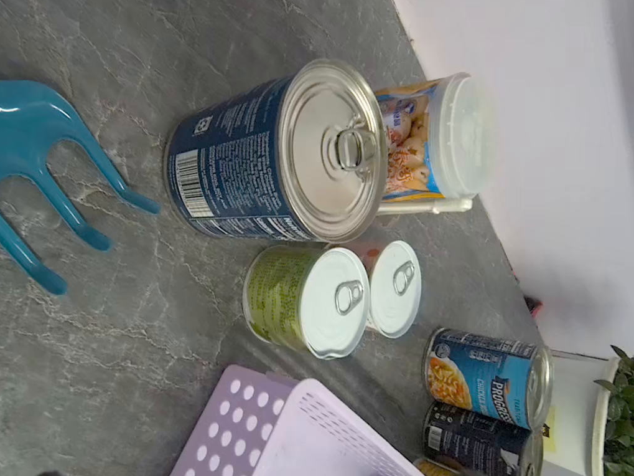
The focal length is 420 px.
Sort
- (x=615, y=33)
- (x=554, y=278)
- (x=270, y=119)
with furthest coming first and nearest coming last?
(x=554, y=278), (x=615, y=33), (x=270, y=119)

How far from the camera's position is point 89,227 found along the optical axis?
0.221m

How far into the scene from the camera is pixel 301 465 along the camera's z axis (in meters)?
0.363

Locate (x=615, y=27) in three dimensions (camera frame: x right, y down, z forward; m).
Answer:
(0.269, -0.181, 0.444)

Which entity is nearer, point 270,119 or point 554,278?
point 270,119

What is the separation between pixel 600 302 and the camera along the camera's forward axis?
0.770 metres

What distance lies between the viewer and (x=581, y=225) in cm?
65.2

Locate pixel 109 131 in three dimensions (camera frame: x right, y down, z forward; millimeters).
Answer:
(-124, -59, 235)

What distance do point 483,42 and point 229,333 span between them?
397 millimetres

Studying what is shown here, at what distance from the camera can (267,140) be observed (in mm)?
195

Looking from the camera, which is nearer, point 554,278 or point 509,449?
point 509,449

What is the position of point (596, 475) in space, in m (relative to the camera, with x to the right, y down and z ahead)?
(0.339, 0.277, 0.570)

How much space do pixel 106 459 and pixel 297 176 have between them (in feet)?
0.644

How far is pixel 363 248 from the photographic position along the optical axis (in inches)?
13.85

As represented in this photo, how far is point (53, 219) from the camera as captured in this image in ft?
0.691

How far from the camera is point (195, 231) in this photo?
28.0 centimetres

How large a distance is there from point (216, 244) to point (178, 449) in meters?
0.136

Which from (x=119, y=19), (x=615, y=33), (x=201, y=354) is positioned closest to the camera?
(x=119, y=19)

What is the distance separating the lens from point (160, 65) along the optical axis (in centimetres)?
26.0

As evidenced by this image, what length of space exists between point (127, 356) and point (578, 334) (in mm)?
871

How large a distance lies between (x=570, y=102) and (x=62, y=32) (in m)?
0.508

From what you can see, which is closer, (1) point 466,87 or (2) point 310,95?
(2) point 310,95

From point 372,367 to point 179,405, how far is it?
22.9 cm
